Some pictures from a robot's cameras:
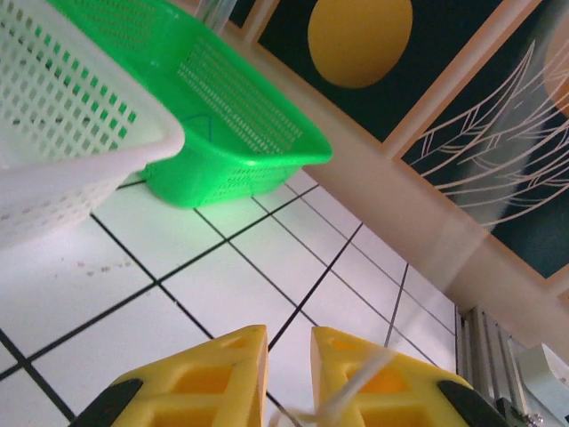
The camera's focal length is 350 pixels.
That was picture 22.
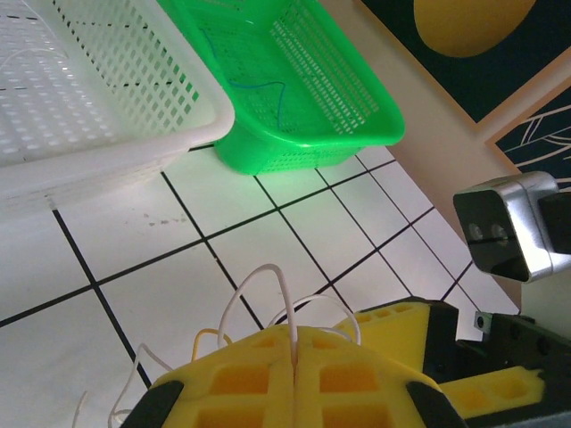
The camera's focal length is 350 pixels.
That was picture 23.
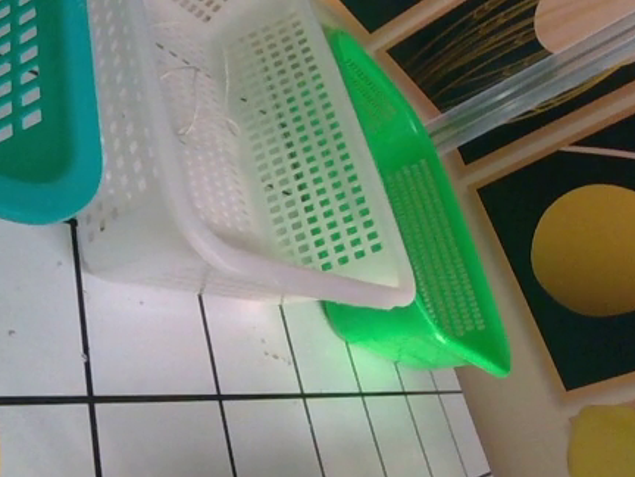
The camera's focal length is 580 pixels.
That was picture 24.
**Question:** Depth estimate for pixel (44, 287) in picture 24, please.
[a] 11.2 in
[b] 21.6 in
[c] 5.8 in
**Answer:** a

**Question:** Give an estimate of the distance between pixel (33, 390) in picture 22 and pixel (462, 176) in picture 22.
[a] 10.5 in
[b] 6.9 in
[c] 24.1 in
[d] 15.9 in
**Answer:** c

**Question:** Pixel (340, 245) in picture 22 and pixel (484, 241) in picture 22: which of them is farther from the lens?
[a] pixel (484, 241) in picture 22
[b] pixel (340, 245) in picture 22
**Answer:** a

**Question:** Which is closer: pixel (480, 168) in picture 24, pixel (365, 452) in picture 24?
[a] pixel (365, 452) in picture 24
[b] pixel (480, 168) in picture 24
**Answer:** a

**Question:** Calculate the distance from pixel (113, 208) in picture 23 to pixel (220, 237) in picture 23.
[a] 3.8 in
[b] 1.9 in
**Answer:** a

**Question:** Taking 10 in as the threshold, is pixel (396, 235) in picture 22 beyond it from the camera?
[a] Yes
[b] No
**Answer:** a

